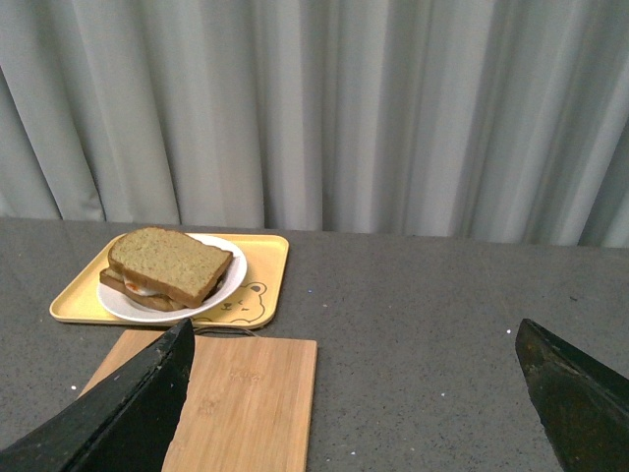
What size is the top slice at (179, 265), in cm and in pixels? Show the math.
Real span ≈ 15.2 cm
Endpoints: (118, 239), (217, 282)
Span in the image = √((217 − 118)² + (282 − 239)²) = 108 px
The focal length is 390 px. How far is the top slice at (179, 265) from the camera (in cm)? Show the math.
Depth = focal length × real span ÷ span in the image = 390 × 15.2 ÷ 108 = 54.9 cm
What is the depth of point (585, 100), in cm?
61.1
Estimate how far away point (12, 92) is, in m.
0.616
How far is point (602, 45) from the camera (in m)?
0.569
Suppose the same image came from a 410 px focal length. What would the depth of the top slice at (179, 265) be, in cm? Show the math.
Depth = focal length × real span ÷ span in the image = 410 × 15.2 ÷ 108 = 57.7 cm
